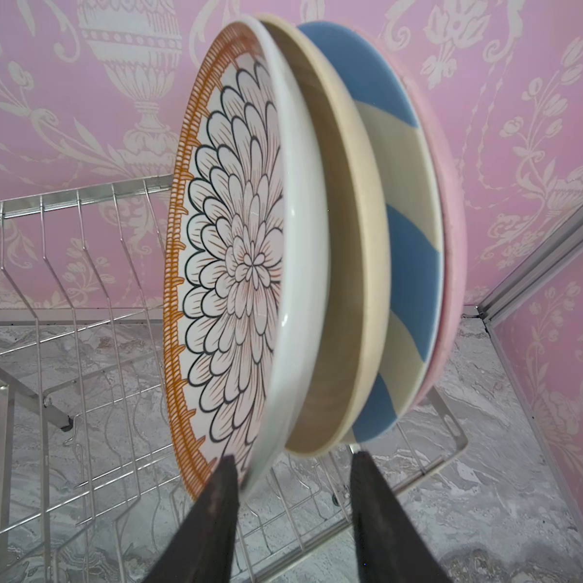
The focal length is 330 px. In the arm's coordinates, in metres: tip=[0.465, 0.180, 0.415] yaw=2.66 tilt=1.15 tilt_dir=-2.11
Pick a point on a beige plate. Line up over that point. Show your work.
Beige plate: at (360, 256)
Where the gripper would land: (253, 545)
Gap right in the picture ≈ 0.016 m
Gap up in the picture ≈ 0.045 m
Picture right, in the arm's axes = (cos(yaw), sin(yaw)) = (cos(2.66), sin(2.66)) = (-0.886, 0.463)
Picture up, in the arm's axes = (-sin(yaw), cos(yaw)) = (-0.463, -0.886)
Move = gap right × picture right + gap up × picture up = 0.016 × (-0.886, 0.463) + 0.045 × (-0.463, -0.886) = (-0.035, -0.032) m
Target = tip + move = (0.465, 0.180) + (-0.035, -0.032) = (0.430, 0.148) m
Distance to move = √((-0.035)² + (-0.032)²) = 0.047 m
Lined up before moving (within 0.02 m)? 0.047 ≥ 0.02, so no
